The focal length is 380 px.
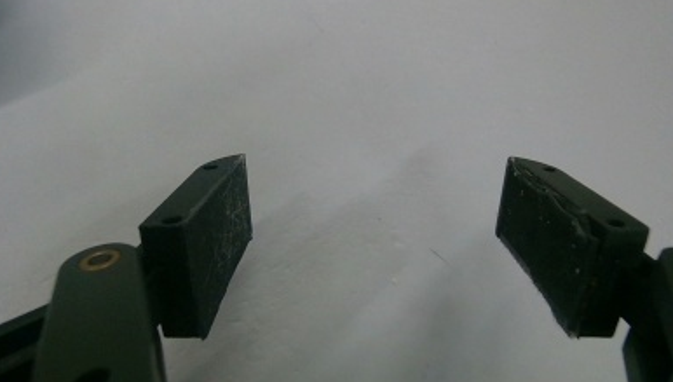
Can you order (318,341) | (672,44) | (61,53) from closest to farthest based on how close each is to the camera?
(318,341), (61,53), (672,44)

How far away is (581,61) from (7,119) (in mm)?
229

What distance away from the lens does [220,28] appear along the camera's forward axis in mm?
151

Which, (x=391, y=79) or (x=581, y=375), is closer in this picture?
(x=581, y=375)

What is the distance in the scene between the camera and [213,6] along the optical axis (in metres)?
0.155

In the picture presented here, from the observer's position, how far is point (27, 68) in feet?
0.435

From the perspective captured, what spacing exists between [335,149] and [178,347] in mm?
79

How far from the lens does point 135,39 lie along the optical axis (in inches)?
5.65

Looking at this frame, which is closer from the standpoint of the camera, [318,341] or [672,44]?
[318,341]

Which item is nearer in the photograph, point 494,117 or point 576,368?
point 576,368

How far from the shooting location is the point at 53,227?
0.113 meters

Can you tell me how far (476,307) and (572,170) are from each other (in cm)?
7.3

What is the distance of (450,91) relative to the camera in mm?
155

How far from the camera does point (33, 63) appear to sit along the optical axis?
134 millimetres

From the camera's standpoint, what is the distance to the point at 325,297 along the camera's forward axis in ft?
0.378

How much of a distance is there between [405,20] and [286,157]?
3.46 inches

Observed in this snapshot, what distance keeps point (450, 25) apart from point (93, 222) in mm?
161

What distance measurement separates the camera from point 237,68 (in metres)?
0.144

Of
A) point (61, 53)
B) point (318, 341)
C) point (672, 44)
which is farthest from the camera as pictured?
point (672, 44)

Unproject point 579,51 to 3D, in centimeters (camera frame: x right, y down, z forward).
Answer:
(11.7, -6.7, 17.6)

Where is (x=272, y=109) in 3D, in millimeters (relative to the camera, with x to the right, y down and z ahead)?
(-23, -30, 140)

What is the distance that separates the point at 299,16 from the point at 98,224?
0.109m

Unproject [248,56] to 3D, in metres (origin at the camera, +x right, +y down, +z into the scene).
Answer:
(-0.034, -0.052, 0.148)
